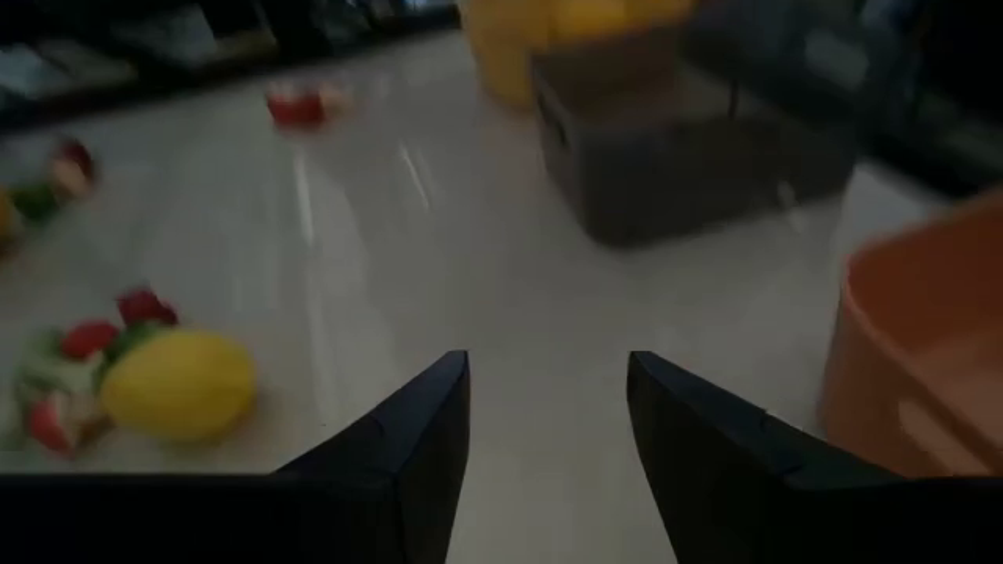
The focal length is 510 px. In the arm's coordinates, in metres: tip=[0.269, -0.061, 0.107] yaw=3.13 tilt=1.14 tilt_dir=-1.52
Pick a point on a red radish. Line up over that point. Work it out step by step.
Red radish: at (91, 336)
Going straight down, the gripper lands at: (576, 540)
Offset right in the picture ≈ -0.253 m
Offset up in the picture ≈ 0.110 m
Picture right, in the arm's axes = (cos(yaw), sin(yaw)) = (cos(3.13), sin(3.13)) = (-1.000, 0.012)
Picture up, in the arm's axes = (-sin(yaw), cos(yaw)) = (-0.012, -1.000)
Move = offset right · picture right + offset up · picture up = -0.253 · (-1.000, 0.012) + 0.110 · (-0.012, -1.000) = (0.252, -0.113) m
New position = tip + move = (0.269, -0.061) + (0.252, -0.113) = (0.521, -0.174) m
Distance to move = √(0.252² + (-0.113)²) = 0.276 m
Lined up to begin with (within 0.02 m)? 0.276 ≥ 0.02, so no
